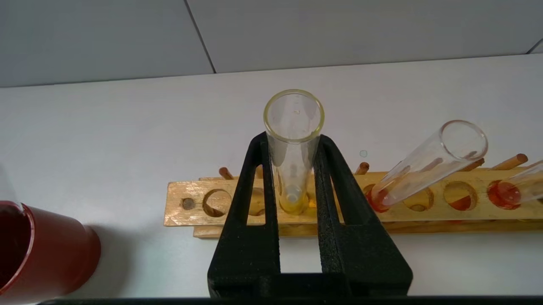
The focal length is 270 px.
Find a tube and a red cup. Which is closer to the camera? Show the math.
Tube: at (455, 146), depth ≈ 10.8 cm
Red cup: at (49, 246), depth ≈ 22.2 cm
Depths: 10.8 < 22.2
Answer: tube
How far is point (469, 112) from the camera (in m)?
0.316
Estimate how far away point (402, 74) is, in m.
0.348
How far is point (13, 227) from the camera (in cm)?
24.8
